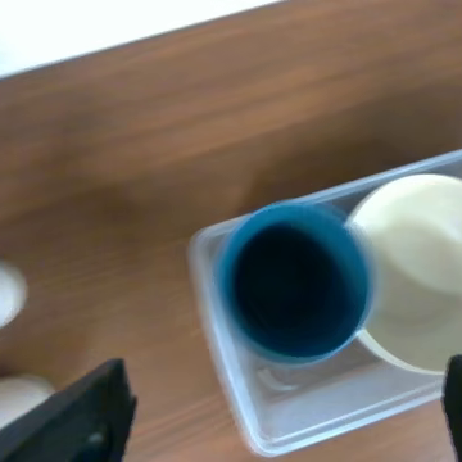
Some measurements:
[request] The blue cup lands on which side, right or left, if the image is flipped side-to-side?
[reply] left
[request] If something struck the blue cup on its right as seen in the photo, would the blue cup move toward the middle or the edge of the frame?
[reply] the middle
